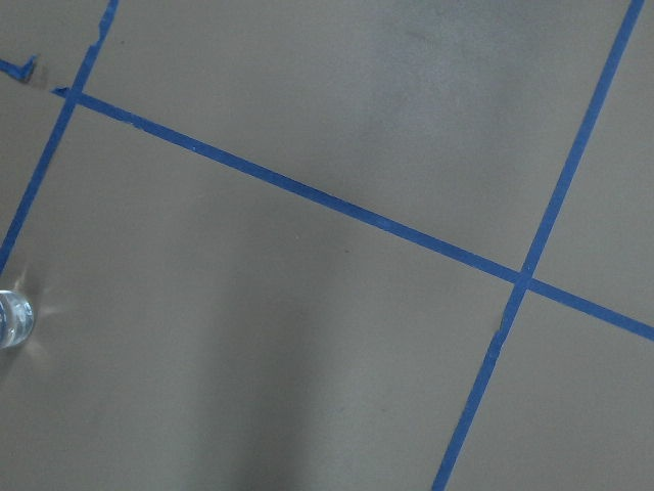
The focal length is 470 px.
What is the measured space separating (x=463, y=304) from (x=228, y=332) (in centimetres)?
19.2

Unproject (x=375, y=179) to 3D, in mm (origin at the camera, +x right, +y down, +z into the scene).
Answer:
(39, -53, 386)

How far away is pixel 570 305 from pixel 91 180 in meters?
0.405

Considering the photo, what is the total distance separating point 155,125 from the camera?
393 millimetres

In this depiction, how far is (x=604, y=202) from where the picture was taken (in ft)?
1.248

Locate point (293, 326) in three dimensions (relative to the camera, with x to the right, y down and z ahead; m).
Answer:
(-0.028, 0.067, 0.384)

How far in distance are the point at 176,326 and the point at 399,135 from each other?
0.789 ft

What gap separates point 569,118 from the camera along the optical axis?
0.384m

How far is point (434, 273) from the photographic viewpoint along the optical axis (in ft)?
1.255

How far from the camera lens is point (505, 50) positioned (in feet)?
1.269

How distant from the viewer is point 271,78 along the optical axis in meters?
0.392

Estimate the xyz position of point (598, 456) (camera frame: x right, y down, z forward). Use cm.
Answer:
(21.5, 16.9, 37.4)

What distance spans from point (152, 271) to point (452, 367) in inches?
10.07

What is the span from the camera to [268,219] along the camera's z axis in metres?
0.388

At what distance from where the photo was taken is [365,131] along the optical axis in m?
0.388

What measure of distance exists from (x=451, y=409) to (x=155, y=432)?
240mm

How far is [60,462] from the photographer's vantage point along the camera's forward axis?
1.266ft

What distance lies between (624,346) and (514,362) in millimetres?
89
